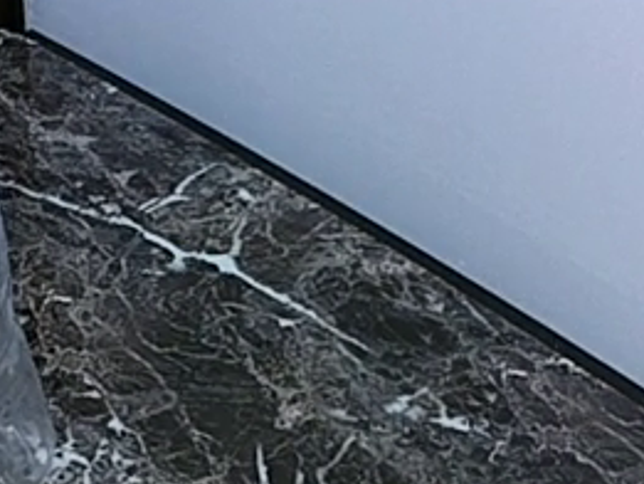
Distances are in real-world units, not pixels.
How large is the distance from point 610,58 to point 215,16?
0.29m

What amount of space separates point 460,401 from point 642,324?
12.4 cm

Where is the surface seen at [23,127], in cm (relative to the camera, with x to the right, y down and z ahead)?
(-21.0, -8.3, 57.0)

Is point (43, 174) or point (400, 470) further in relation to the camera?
point (43, 174)

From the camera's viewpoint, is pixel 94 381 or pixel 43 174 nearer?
pixel 94 381

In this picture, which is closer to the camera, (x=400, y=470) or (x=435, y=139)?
(x=400, y=470)

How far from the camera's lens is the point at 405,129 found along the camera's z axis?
20.26 inches

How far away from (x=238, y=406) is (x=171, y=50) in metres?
0.32

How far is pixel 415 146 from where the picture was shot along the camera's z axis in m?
0.52

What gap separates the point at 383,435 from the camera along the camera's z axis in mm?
400

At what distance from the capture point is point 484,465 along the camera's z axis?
1.291 feet

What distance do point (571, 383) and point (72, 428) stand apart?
262 millimetres

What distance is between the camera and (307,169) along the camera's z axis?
58.4cm

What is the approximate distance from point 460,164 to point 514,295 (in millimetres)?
87

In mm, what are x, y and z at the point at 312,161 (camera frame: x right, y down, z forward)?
(-7, -55, 579)

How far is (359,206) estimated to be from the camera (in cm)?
56.6

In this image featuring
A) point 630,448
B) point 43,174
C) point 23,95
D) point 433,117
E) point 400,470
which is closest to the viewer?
point 400,470

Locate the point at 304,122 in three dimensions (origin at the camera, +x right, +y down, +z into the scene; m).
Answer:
(-0.012, -0.081, 0.567)

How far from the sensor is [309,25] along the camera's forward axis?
52.8 centimetres

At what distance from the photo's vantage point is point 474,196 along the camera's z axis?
0.50 meters

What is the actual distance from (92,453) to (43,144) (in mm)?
263

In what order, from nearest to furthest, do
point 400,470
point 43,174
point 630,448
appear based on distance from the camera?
point 400,470
point 630,448
point 43,174

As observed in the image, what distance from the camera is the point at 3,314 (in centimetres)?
27.6
